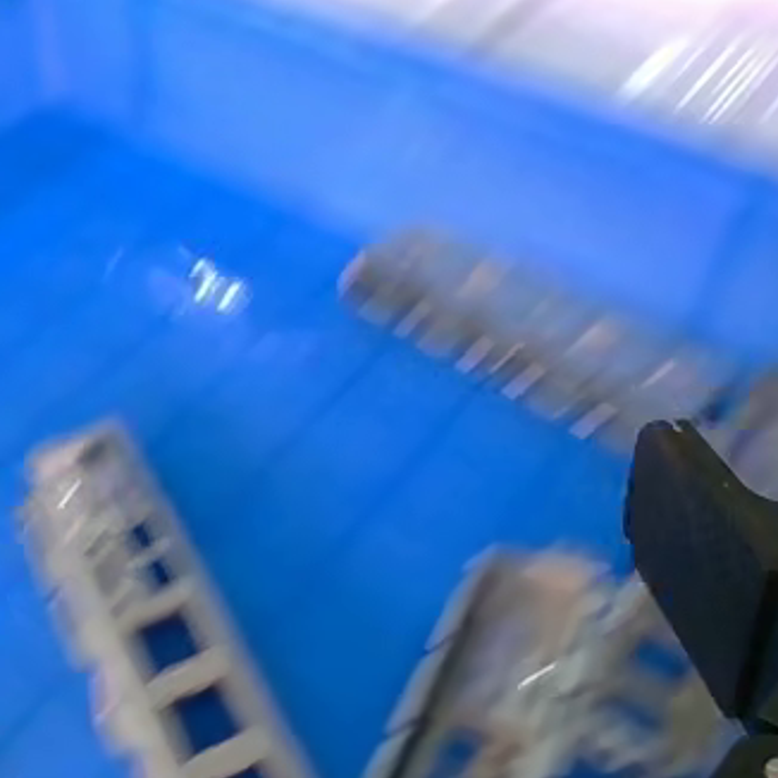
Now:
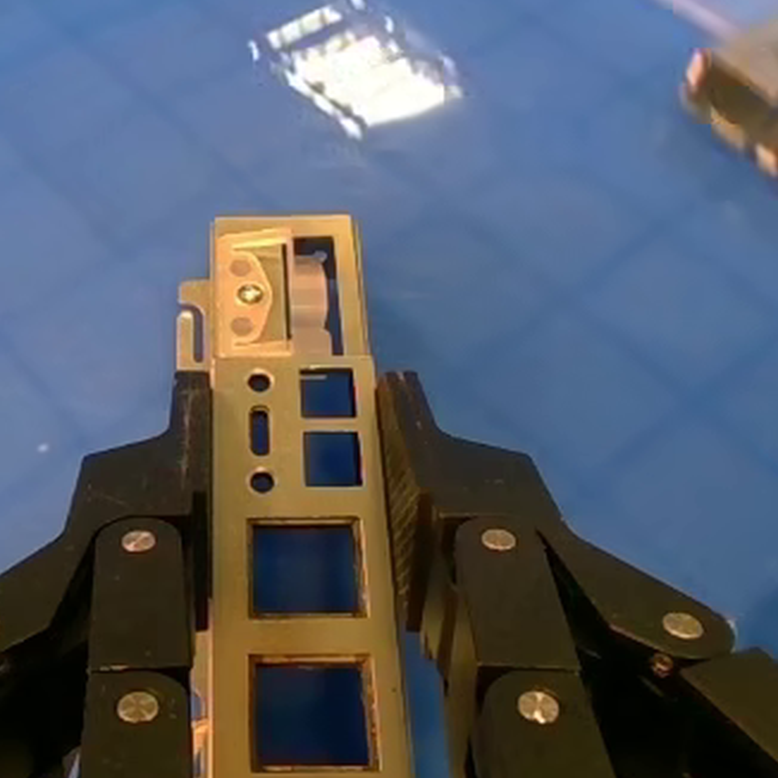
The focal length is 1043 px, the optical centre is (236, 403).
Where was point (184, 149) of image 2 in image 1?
[10, 391]
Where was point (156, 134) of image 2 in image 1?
out of view
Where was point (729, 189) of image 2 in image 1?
[390, 350]
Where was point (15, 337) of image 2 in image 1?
out of view
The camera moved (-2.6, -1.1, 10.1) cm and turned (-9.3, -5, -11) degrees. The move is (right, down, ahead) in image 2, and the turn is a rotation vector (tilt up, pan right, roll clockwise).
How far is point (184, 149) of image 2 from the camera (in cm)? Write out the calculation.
Match in image 1: (10, 391)
Lens distortion: small
Corrected for the turn = (10, 391) rotated by (9.3, 5, 11) degrees = (123, 188)
Disparity in x = 123 - 184 = -61 px
Pixels from centre = 123 - 236 = -113 px
Depth = (focal length * move right - pixels from centre * move ahead) / disparity = (1043 * (-2.6) - (-113) * 10.1) / (-61) = (-2711.8 - (-1141.3)) / (-61) = -1570.5 / (-61) = 25.7 cm
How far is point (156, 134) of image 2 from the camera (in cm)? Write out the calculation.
Match in image 1: out of view, so can't triangulate
Estimated depth: about 25.8 cm
